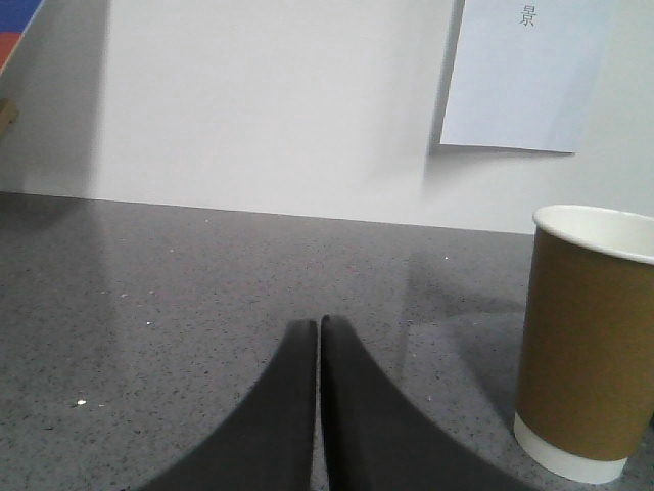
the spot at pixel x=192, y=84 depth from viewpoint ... 0.644 m
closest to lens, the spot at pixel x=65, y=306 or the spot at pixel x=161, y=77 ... the spot at pixel x=65, y=306
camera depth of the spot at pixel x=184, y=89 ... 0.646 m
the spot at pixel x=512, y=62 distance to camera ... 0.627 m
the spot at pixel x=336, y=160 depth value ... 0.681 m
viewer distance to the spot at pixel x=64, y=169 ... 0.670 m
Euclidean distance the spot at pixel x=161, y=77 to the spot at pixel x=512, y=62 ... 0.438 m
